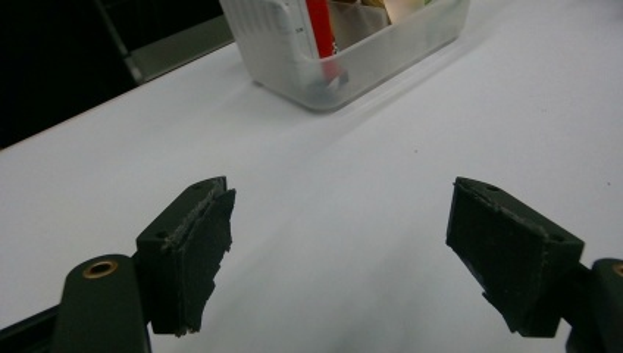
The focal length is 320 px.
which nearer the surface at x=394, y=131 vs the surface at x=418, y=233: The surface at x=418, y=233.
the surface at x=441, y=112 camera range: 25.5 cm.
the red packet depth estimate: 22.9 cm.
